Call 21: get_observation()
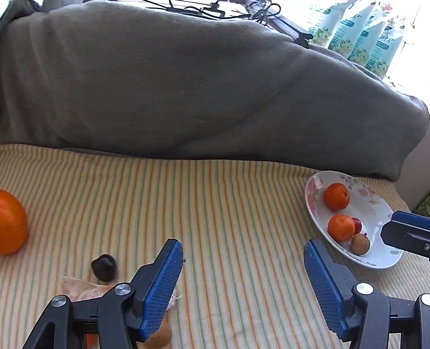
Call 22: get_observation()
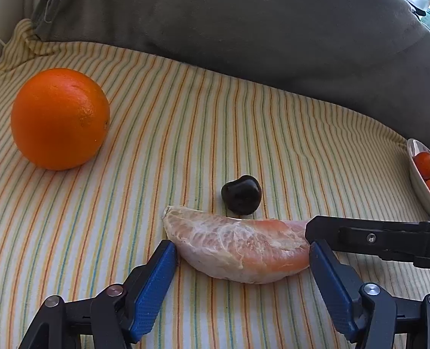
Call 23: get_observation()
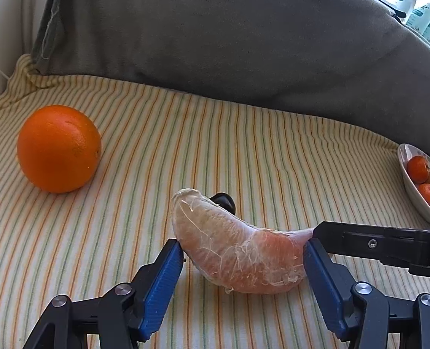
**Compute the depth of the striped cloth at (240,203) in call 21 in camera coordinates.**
0.288m.

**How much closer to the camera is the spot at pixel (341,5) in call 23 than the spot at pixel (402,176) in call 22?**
0.072m.

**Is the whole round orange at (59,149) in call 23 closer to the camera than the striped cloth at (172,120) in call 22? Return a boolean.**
True

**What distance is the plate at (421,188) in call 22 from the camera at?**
0.201m.

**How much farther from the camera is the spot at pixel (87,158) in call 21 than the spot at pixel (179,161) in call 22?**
0.114m.

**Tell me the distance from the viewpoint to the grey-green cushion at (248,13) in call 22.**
0.188m.

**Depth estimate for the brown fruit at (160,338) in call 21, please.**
0.144m.

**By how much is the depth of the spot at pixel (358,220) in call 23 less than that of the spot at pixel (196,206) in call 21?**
0.084m.

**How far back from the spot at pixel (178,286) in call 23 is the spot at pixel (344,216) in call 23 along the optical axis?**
0.059m.

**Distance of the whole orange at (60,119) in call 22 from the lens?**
0.105m.

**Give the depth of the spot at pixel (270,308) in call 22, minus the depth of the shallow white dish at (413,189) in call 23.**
-0.090m.

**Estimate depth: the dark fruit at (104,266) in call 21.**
0.178m.

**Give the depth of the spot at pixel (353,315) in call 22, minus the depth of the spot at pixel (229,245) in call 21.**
-0.183m.

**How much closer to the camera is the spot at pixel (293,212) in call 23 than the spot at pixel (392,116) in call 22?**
0.098m.

